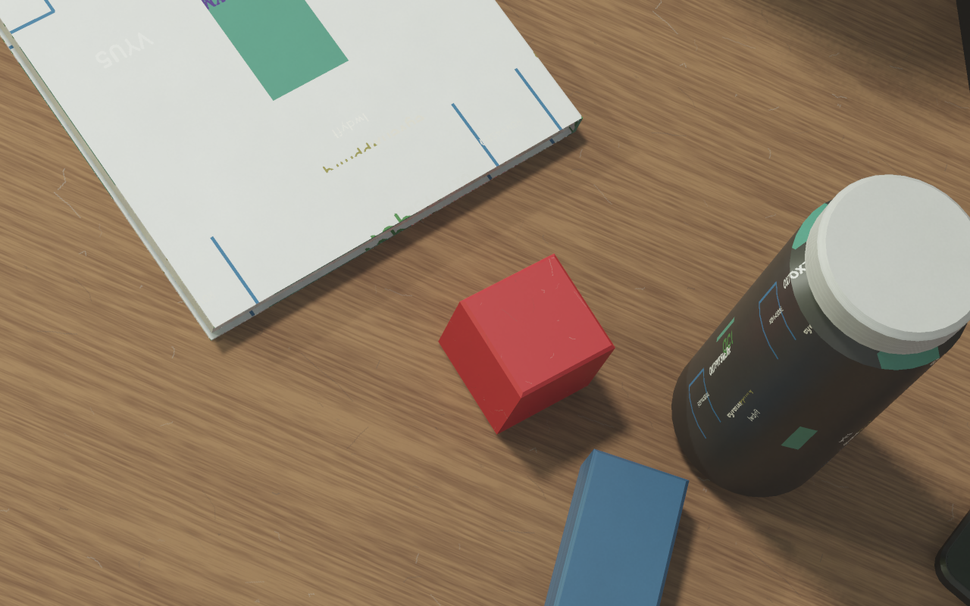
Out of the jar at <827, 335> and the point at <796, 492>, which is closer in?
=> jar at <827, 335>
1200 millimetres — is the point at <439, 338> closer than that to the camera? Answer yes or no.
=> yes
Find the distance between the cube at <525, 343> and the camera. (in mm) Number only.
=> 798
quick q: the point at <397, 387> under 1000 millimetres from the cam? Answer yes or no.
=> yes
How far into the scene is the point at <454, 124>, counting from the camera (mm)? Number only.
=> 856
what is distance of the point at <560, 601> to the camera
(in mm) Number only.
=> 784
